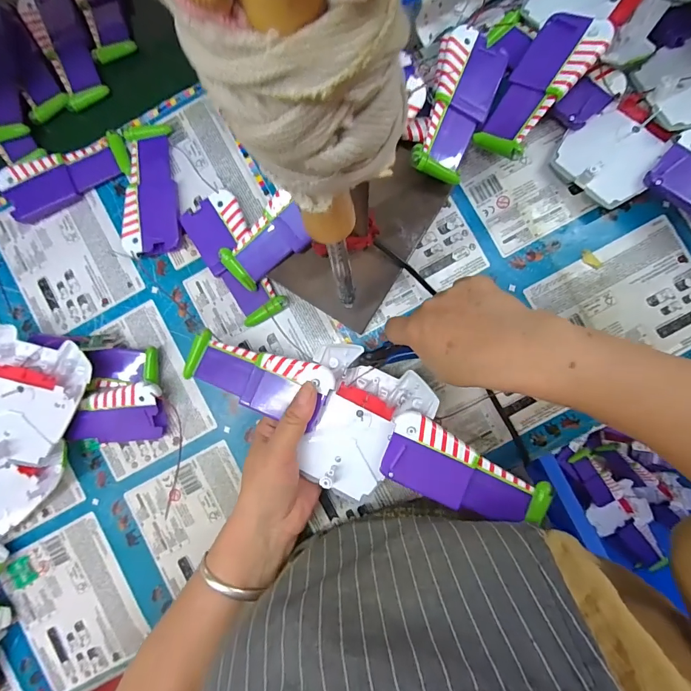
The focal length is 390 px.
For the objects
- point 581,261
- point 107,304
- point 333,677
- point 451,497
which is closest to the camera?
point 333,677

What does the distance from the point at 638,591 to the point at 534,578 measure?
12.1 centimetres

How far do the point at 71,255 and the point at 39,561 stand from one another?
0.941 feet

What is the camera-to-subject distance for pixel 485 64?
0.310 meters

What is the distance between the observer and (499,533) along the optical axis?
0.239 meters

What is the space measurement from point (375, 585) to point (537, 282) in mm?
269

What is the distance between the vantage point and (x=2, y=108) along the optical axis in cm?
37.0

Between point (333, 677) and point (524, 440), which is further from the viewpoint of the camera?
point (524, 440)

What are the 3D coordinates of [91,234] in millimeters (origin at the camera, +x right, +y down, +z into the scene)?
(-241, -106, 369)

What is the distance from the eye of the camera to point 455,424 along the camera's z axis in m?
0.349

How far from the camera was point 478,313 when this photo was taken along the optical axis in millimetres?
253

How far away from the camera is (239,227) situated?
1.139 feet

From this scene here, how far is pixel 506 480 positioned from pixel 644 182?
0.261 meters

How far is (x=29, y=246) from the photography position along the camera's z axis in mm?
372

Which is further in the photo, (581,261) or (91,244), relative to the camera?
(91,244)

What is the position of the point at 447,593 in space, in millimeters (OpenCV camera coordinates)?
(56, 136, 218)

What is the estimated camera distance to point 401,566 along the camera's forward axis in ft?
0.801

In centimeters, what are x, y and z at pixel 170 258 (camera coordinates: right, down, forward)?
(-16.3, -8.2, 36.4)

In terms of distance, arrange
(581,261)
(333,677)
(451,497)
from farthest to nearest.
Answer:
(581,261) → (451,497) → (333,677)

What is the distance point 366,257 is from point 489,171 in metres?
0.134

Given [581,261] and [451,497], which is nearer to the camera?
[451,497]

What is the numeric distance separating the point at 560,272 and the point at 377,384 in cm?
18.7

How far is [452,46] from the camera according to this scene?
0.304 metres
